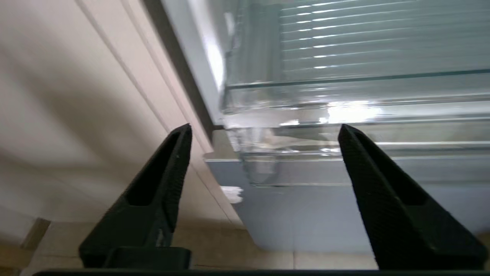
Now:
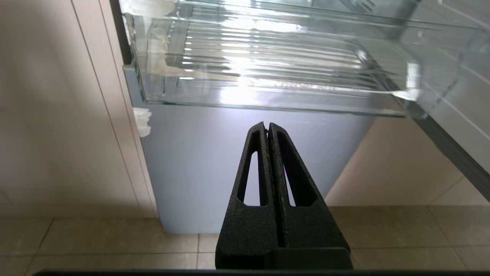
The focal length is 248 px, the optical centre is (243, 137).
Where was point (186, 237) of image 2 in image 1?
[281, 253]
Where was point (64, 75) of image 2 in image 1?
[143, 143]
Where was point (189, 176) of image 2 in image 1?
[284, 222]
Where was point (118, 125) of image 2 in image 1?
[204, 174]
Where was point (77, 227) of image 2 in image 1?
[179, 236]
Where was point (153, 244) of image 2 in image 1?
[249, 258]
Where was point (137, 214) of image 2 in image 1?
[230, 227]
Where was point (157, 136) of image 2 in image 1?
[247, 199]
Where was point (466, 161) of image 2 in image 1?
out of view
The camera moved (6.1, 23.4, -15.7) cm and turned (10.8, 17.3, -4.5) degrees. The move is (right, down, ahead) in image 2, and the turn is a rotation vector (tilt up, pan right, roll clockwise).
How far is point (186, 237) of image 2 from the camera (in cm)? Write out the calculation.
Match in image 1: (281, 253)
Lens distortion: small
Without the rotation = (281, 253) rotated by (-10.8, -17.3, 4.5) degrees = (193, 317)
Shift in y = 317 - 237 = 80 px
Pixels from centre = 317 - 137 = 180 px
Depth = (focal length × move down - pixels from centre × move ahead) / shift = (248 × 23.4 - 180 × (-15.7)) / 80 = (5803.2 - (-2826)) / 80 = 8629.2 / 80 = 107.9 cm
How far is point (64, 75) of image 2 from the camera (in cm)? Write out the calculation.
Match in image 1: (143, 143)
Lens distortion: small
Without the rotation = (143, 143) rotated by (-10.8, -17.3, 4.5) degrees = (34, 184)
Shift in y = 184 - 75 = 109 px
Pixels from centre = 184 - 137 = 47 px
Depth = (focal length × move down - pixels from centre × move ahead) / shift = (248 × 23.4 - 47 × (-15.7)) / 109 = (5803.2 - (-737.9)) / 109 = 6541.1 / 109 = 60.0 cm
